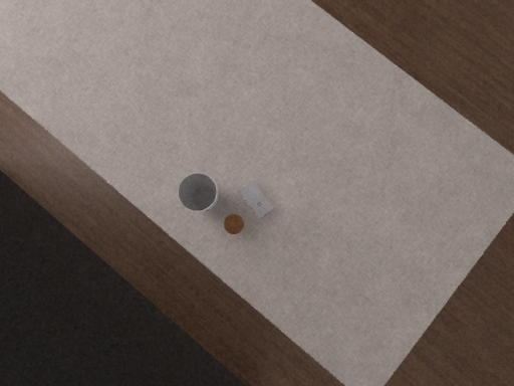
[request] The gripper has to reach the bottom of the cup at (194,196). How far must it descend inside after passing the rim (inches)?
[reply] 3.7
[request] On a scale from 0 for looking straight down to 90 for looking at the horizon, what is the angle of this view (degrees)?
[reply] 7
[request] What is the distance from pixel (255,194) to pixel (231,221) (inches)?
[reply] 3.1
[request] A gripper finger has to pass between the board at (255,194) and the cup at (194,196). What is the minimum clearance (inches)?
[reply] 1.7
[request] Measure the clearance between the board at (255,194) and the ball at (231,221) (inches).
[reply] 1.1
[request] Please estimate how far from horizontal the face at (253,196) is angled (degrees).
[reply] 1
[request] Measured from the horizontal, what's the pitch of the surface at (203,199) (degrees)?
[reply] 0
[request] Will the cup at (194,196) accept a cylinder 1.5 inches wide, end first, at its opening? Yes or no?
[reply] yes
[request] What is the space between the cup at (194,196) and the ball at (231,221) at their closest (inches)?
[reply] 1.3
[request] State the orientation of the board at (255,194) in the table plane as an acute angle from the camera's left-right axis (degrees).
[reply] 54
